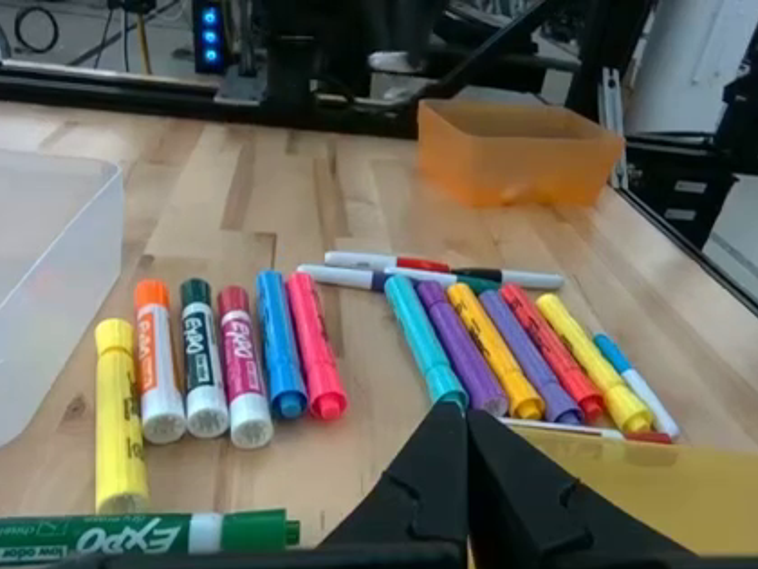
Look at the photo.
What side-to-side motion aligns the claw with the green marker at (11, 542), in cm? Left 14.8 cm.
Going 9 cm along the direction the fingers point: short of the green marker at (11, 542) still? No.
Under 14 cm from my fingertips to the white marker at (165, 421)? No.
